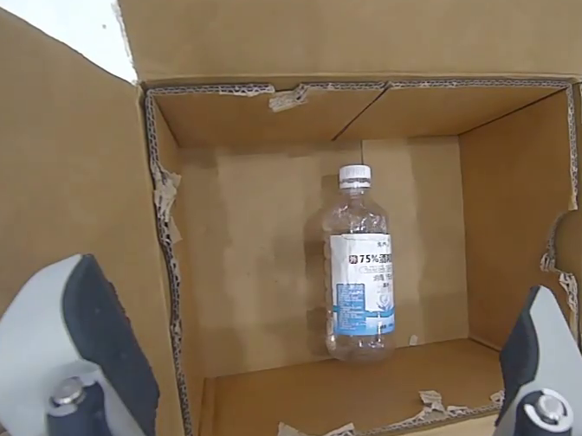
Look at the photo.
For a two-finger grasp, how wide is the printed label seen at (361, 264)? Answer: 2.2 inches.
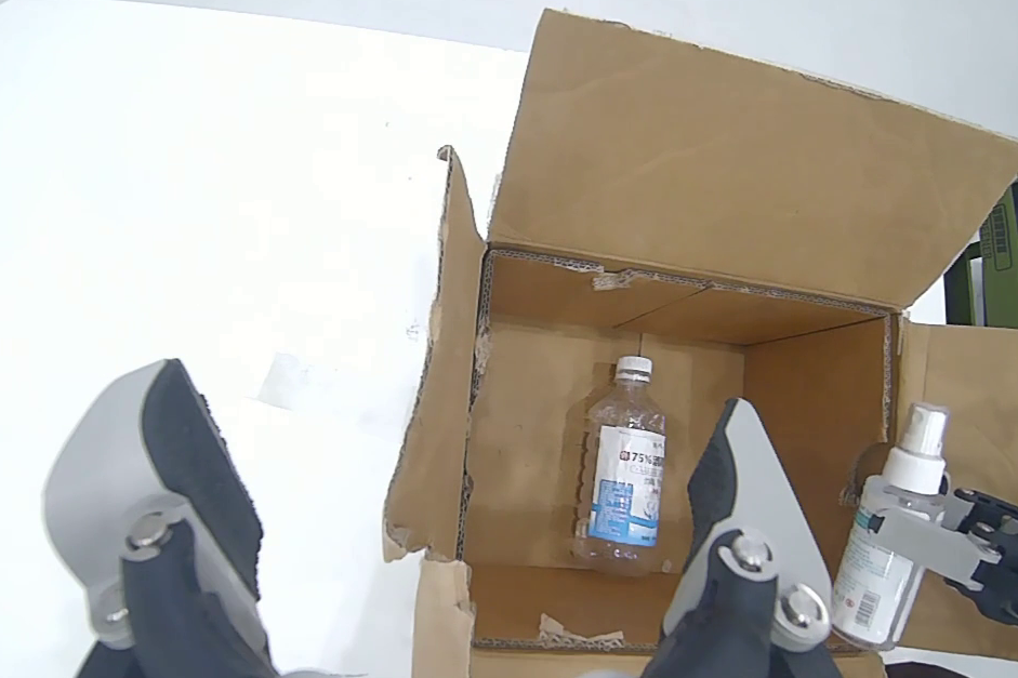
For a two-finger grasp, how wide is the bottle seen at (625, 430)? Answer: 2.6 inches.
